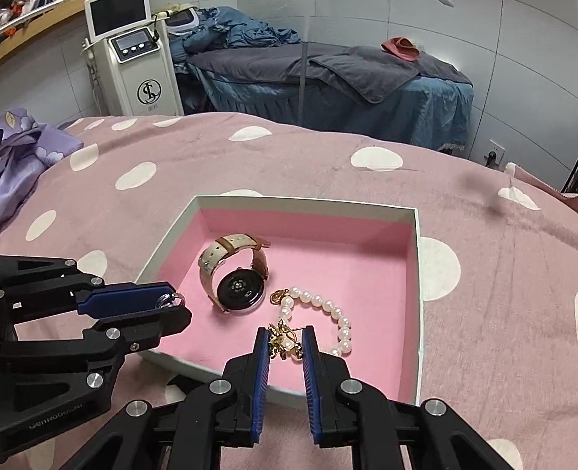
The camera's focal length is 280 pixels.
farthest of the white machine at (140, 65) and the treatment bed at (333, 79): white machine
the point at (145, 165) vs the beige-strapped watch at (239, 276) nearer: beige-strapped watch at (239, 276)
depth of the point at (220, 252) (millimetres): 179
